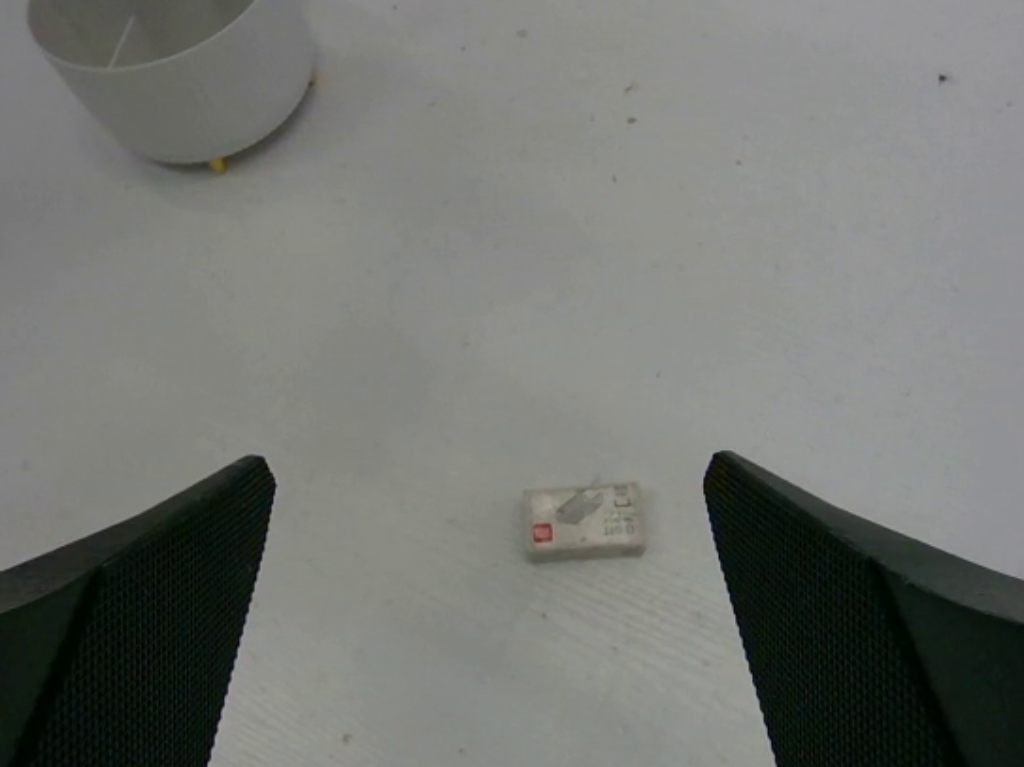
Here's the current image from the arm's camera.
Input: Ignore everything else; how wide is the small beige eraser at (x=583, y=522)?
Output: 3.0 cm
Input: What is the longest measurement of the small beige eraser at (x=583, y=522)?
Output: 5.3 cm
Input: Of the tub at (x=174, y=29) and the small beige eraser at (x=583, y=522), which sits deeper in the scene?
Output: The tub
